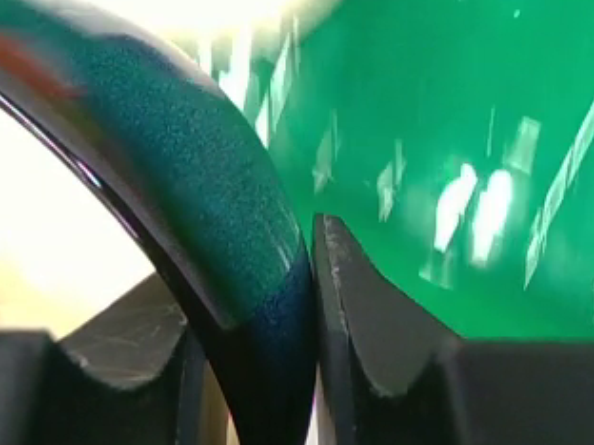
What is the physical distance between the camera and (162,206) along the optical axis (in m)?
0.083

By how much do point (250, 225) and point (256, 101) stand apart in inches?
7.67

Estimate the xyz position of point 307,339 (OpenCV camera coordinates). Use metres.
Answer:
(0.001, 0.016, 0.106)

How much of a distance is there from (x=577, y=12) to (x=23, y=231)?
18.5cm

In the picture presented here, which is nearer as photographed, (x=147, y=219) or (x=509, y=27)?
(x=147, y=219)

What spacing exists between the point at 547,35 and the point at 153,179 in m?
0.198

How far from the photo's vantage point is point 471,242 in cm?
27.4

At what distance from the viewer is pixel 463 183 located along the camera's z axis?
0.881 ft

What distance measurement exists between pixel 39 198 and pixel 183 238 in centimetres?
8.0

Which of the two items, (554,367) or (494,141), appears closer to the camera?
(554,367)

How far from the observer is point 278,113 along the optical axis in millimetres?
283

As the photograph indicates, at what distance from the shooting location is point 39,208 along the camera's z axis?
15.4 cm

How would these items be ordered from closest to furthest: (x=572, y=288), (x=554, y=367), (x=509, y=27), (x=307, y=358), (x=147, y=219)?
(x=554, y=367), (x=147, y=219), (x=307, y=358), (x=509, y=27), (x=572, y=288)

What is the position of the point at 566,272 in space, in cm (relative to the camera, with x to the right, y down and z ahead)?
(9.5, 1.7, 26.6)

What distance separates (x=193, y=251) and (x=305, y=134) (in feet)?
0.662

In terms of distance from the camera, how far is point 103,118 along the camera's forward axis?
83 mm

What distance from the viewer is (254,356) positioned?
0.092m

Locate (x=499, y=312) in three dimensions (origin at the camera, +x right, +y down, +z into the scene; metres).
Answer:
(0.072, 0.031, 0.270)

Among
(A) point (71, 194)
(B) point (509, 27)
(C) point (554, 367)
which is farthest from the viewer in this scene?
(B) point (509, 27)

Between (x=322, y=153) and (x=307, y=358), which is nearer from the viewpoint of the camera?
(x=307, y=358)

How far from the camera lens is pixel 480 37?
25.1 cm

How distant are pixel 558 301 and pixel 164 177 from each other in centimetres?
21.7

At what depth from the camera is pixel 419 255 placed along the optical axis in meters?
0.281
